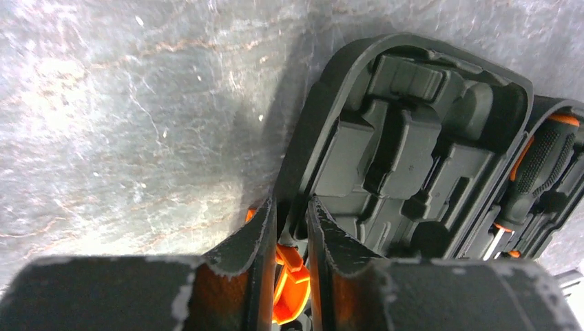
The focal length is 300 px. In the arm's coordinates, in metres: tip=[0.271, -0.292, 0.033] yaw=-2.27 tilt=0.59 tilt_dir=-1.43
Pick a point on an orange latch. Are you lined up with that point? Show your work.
Orange latch: at (293, 285)
Spot straight below the gripper: (292, 203)
Gap right in the picture ≈ -0.009 m
Gap up in the picture ≈ -0.033 m
Picture right, in the arm's axes = (cos(yaw), sin(yaw)) = (cos(-2.27), sin(-2.27)) = (-0.644, -0.765)
Picture up, in the arm's axes = (-sin(yaw), cos(yaw)) = (0.765, -0.644)
Move = gap right × picture right + gap up × picture up = -0.009 × (-0.644, -0.765) + (-0.033) × (0.765, -0.644) = (-0.019, 0.028) m
New position = tip + move = (0.271, -0.292) + (-0.019, 0.028) = (0.252, -0.264) m
Length of the move = √((-0.019)² + 0.028²) = 0.034 m
Lined up (within 0.02 m)? 0.034 ≥ 0.02, so no
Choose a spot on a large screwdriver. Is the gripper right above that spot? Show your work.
Large screwdriver: at (538, 169)
Spot straight below the gripper: (292, 203)
Gap right in the picture ≈ 0.194 m
Gap up in the picture ≈ -0.016 m (measured in the arm's xy plane; from this camera angle, the point appears above the landing spot)
Picture right, in the arm's axes = (cos(yaw), sin(yaw)) = (cos(-2.27), sin(-2.27)) = (-0.644, -0.765)
Picture up, in the arm's axes = (-sin(yaw), cos(yaw)) = (0.765, -0.644)
Move = gap right × picture right + gap up × picture up = 0.194 × (-0.644, -0.765) + (-0.016) × (0.765, -0.644) = (-0.137, -0.138) m
New position = tip + move = (0.271, -0.292) + (-0.137, -0.138) = (0.134, -0.430) m
Length of the move = √((-0.137)² + (-0.138)²) = 0.194 m
Lined up (within 0.02 m)? 0.194 ≥ 0.02, so no
